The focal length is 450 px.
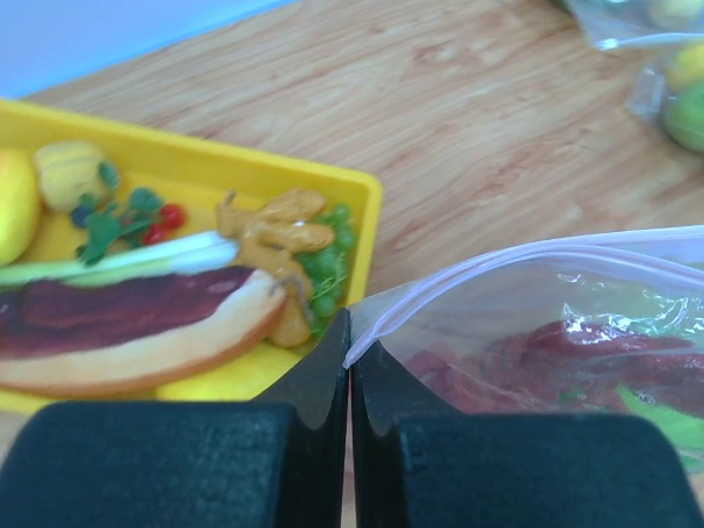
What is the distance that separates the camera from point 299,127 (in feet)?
1.61

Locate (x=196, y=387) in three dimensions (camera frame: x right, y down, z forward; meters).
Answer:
(-0.112, 0.089, 0.326)

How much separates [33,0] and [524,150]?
0.52 metres

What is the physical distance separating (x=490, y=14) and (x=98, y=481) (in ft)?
2.25

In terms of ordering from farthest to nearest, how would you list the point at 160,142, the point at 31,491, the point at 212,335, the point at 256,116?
the point at 256,116 → the point at 160,142 → the point at 212,335 → the point at 31,491

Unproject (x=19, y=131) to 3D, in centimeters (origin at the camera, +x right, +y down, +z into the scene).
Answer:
(-30.1, -11.9, 40.5)

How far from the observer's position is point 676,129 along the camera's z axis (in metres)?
0.50

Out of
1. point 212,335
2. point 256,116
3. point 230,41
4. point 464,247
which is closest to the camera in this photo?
point 212,335

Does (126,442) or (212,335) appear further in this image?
(212,335)

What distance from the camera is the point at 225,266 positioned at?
36.3 cm

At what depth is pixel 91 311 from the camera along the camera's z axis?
0.32 meters

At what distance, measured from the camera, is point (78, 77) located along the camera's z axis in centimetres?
49.1

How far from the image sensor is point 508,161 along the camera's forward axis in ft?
1.64

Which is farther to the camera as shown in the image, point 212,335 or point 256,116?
point 256,116

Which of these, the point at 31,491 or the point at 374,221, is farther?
the point at 374,221

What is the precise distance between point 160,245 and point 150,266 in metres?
0.02

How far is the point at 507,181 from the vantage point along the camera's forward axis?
0.49 meters

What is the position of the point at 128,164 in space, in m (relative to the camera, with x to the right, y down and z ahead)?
(-0.215, -0.096, 0.433)

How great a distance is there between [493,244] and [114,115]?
418mm

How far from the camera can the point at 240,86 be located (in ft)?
1.66

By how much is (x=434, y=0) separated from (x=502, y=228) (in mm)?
337

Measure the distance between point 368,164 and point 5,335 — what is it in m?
0.35

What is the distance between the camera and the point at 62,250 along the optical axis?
0.41m
